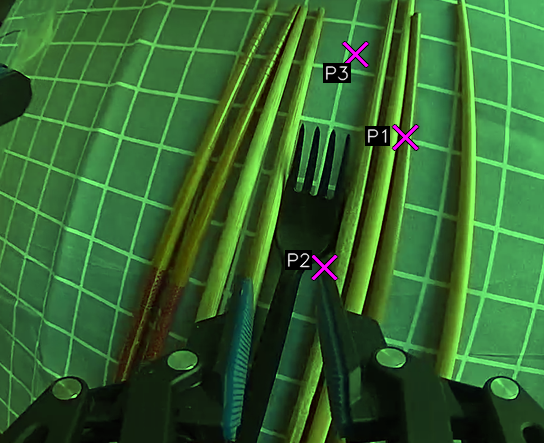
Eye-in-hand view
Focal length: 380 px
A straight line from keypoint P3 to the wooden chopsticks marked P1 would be 5 centimetres long.
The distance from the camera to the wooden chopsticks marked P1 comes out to 15 centimetres.
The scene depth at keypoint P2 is 15 centimetres.
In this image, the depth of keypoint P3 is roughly 16 centimetres.
